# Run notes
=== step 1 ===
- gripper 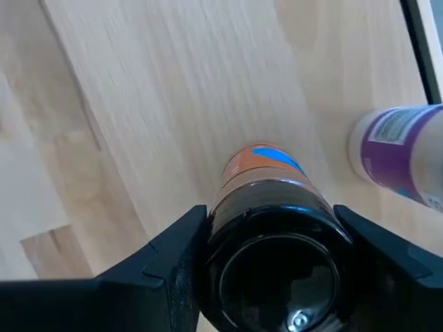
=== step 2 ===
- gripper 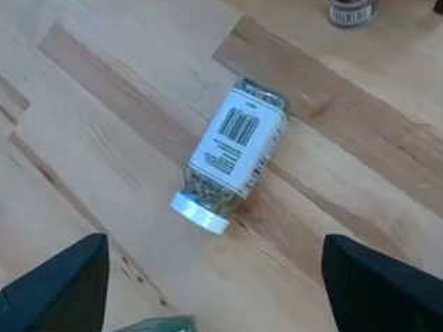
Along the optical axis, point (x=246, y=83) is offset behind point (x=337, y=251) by 225 mm.
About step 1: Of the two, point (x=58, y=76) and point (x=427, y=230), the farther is point (x=58, y=76).
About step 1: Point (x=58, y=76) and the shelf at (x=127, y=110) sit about 82 mm from each other.
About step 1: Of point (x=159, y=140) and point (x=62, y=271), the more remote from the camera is point (x=62, y=271).
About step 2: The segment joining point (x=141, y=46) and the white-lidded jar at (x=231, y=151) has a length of 149 mm.
